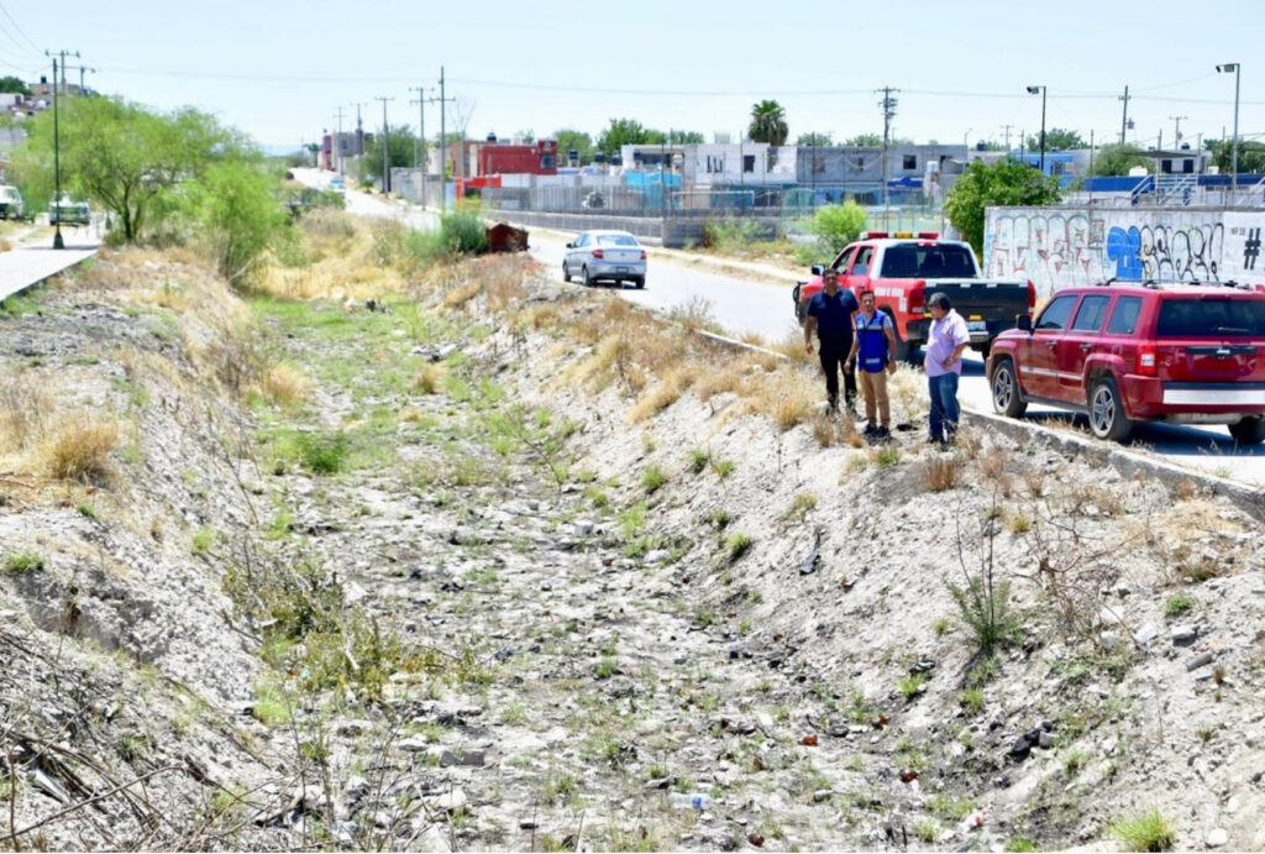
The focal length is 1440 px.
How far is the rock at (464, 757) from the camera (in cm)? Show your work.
Edges: (438, 757), (484, 758)
Physical span ≈ 33.2 cm
Span in pixels = √((484 - 438)² + (758 - 757)²) = 46 px
Distance from the camera = focal length · physical span / span in pixels = 1440 · 33.2 / 46 = 1039.3 cm
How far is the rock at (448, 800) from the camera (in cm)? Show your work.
Edges: (432, 806), (465, 793)
Physical span ≈ 23.5 cm
Span in pixels = √((465 - 432)² + (806 - 793)²) = 35 px
Distance from the camera = focal length · physical span / span in pixels = 1440 · 23.5 / 35 = 966.9 cm
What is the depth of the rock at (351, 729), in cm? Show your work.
Edges: (336, 729), (372, 728)
Physical span ≈ 27.3 cm
Span in pixels = √((372 - 336)² + (729 - 728)²) = 36 px
Distance from the camera = focal length · physical span / span in pixels = 1440 · 27.3 / 36 = 1092.0 cm
